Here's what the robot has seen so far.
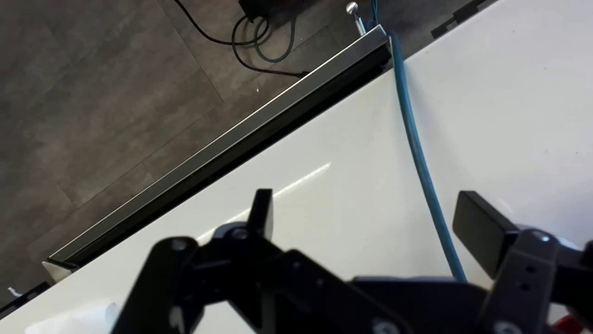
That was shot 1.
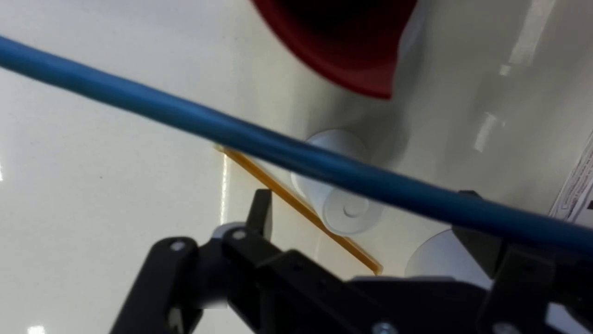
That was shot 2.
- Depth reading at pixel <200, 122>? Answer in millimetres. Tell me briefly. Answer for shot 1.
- The camera is separated from pixel <200, 122> by 1342 millimeters.
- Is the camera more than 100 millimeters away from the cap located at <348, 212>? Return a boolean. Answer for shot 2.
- True
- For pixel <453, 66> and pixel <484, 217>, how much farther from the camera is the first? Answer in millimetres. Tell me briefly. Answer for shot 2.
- The extra depth of pixel <453, 66> over pixel <484, 217> is 118 millimeters.
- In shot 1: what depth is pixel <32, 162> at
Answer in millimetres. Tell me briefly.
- The camera is separated from pixel <32, 162> by 1609 millimeters.
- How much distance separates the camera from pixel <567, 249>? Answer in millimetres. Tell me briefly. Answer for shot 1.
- The camera is separated from pixel <567, 249> by 116 millimeters.
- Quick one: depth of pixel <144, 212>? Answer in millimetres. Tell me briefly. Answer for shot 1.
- From the lens, pixel <144, 212> is about 479 millimeters away.
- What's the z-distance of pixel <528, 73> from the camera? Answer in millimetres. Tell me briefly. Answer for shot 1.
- The photo places pixel <528, 73> at a depth of 280 millimeters.
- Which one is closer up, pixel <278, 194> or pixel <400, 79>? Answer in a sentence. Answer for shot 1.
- Looking at pixel <278, 194> and pixel <400, 79>, what sits nearer the lens is pixel <400, 79>.
